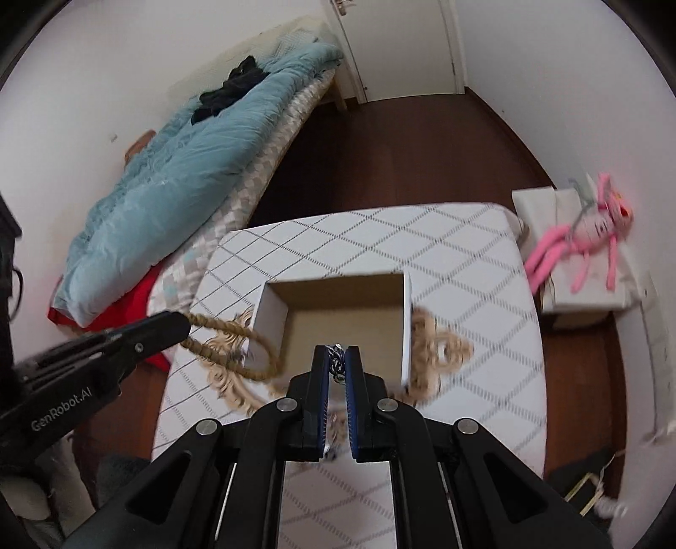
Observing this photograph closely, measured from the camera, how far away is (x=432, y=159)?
115.4 cm

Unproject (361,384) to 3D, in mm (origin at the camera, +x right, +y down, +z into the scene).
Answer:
(9, 35, 89)

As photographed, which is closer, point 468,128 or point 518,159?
point 518,159

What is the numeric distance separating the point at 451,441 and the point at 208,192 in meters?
0.624

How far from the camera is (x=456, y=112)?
4.513 feet

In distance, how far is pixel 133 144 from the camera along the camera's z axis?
1.332m

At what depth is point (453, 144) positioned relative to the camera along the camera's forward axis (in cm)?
118.2

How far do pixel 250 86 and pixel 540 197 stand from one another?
4.755ft

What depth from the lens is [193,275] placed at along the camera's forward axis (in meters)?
0.496

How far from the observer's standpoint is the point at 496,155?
105.1 cm

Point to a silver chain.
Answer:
(336, 359)

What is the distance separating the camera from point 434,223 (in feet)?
1.237

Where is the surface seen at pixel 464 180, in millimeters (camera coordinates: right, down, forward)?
(589, -487, 1020)

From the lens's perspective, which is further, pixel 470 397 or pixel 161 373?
pixel 161 373

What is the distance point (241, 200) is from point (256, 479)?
0.666 meters

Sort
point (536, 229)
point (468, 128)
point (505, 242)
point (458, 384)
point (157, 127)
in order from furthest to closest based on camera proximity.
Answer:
point (157, 127) → point (468, 128) → point (536, 229) → point (505, 242) → point (458, 384)

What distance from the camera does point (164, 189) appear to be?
46.5 cm

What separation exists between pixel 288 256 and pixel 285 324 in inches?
4.98
